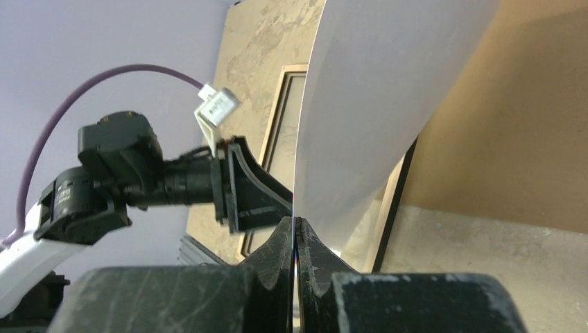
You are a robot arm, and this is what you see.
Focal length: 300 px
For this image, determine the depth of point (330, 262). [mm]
Close to 87mm.

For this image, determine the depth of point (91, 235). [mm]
Close to 333mm.

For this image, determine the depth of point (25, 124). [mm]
Close to 666mm.

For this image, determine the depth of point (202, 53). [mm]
Close to 907mm.

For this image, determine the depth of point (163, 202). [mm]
Close to 342mm.

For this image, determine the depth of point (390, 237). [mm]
Close to 437mm.

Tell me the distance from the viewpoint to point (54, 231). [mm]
Maybe 315mm.

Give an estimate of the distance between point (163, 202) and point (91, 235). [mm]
Around 86mm.

